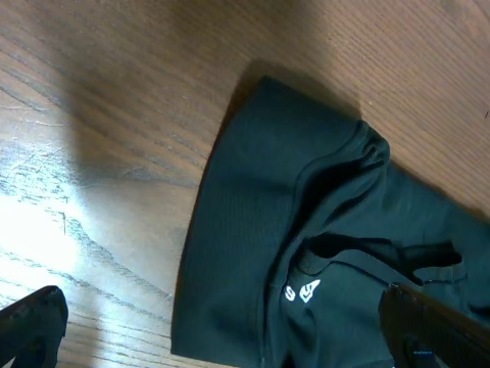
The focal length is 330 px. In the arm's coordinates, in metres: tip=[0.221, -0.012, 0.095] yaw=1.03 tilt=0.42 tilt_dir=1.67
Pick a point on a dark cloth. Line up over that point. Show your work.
Dark cloth: at (320, 226)
Where the gripper would land: (161, 205)
Offset right in the picture ≈ 0.097 m
Offset up in the picture ≈ -0.016 m
Picture right, in the arm's axes = (cos(yaw), sin(yaw)) = (cos(1.03), sin(1.03)) = (0.515, 0.857)
Picture up, in the arm's axes = (-sin(yaw), cos(yaw)) = (-0.857, 0.515)
Move = offset right × picture right + offset up × picture up = 0.097 × (0.515, 0.857) + (-0.016) × (-0.857, 0.515) = (0.064, 0.075) m
New position = tip + move = (0.221, -0.012) + (0.064, 0.075) = (0.285, 0.063) m
Distance to move = √(0.064² + 0.075²) = 0.099 m
Lined up before moving (within 0.02 m)? 0.099 ≥ 0.02, so no
